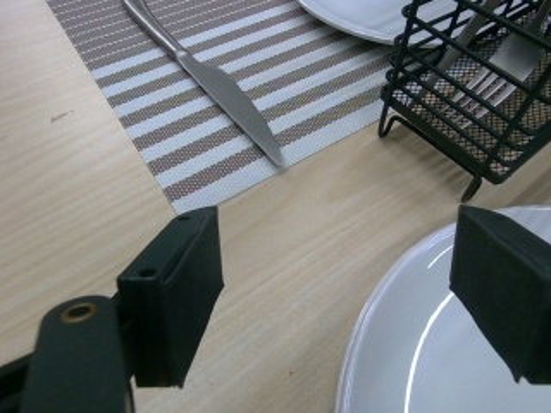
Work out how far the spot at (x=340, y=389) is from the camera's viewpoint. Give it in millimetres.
131
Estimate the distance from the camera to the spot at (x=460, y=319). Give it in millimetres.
156
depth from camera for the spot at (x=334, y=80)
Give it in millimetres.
256
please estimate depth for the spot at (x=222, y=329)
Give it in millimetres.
166
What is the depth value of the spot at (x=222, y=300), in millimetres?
173
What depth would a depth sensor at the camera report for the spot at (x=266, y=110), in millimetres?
241
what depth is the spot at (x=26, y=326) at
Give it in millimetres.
172
